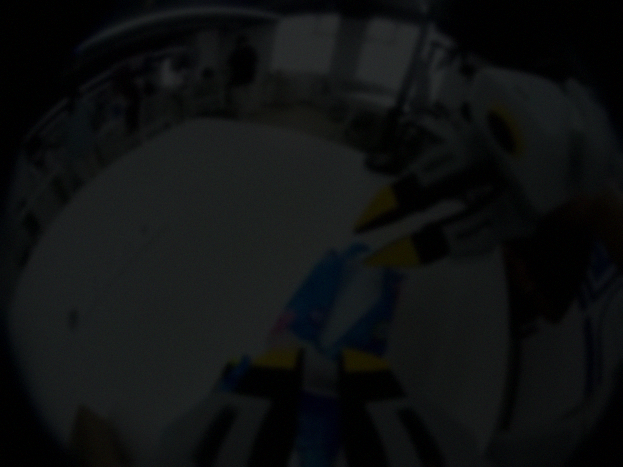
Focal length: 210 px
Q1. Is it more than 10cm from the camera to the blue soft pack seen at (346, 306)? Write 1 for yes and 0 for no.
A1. 1

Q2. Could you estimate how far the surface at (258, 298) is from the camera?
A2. 21.2cm

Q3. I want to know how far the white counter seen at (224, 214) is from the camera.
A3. 28.2cm

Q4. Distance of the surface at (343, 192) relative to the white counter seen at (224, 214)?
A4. 20.6cm

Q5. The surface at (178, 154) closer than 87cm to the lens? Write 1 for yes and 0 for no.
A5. 1

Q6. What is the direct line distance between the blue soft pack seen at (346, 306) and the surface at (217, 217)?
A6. 23.2cm

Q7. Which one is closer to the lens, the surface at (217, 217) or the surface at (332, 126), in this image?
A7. the surface at (217, 217)

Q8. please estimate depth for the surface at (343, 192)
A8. 35.6cm

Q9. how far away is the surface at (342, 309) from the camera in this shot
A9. 15.8cm

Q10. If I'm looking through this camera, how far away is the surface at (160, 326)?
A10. 16.6cm

